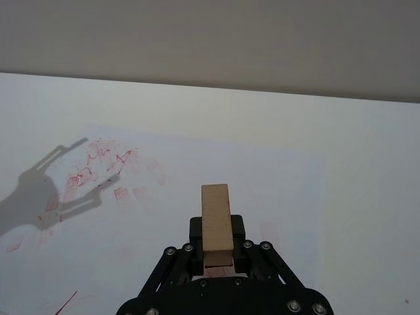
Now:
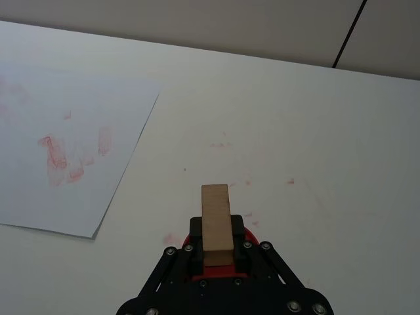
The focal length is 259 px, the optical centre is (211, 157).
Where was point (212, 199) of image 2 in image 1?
moved
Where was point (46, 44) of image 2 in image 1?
[174, 106]
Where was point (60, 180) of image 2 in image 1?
hidden
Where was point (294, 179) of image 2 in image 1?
out of view
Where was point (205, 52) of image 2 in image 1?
[362, 107]
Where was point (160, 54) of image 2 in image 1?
[305, 113]
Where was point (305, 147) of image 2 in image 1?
out of view
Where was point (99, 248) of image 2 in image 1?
out of view
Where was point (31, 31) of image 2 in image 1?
[157, 92]
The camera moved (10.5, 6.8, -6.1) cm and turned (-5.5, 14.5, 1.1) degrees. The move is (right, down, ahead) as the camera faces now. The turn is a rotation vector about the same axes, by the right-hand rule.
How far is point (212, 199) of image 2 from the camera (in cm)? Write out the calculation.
Same point in image 1: it moved, so can't triangulate
Depth by eye ≈ 16.5 cm
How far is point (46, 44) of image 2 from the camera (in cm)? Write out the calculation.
Same point in image 1: (174, 106)
Lens distortion: small
With the camera's turn undone = (174, 106) rotated by (5.5, -14.5, -1.1) degrees = (100, 76)
Shift in x = 100 − 46 = 54 px
Pixels from centre = 100 − 211 = -111 px
Depth = (focal length × move right − pixels from centre × move ahead) / shift = (259 × 10.5 − (-111) × (-6.1)) / 54 = (2719.5 − 677.1) / 54 = 2042.4 / 54 = 37.8 cm
